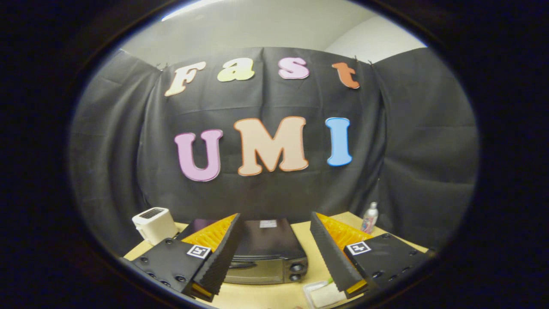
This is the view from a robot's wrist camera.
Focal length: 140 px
depth of the wooden table located at (309, 240)
Report lengths in centimeters. Return JSON.
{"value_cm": 53.9}

How far off is point (223, 222) from whoever took this picture in centimeters? Return JSON.
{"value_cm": 11.6}

What's the depth to point (368, 126) in centimeters? Return JSON.
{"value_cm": 78.4}

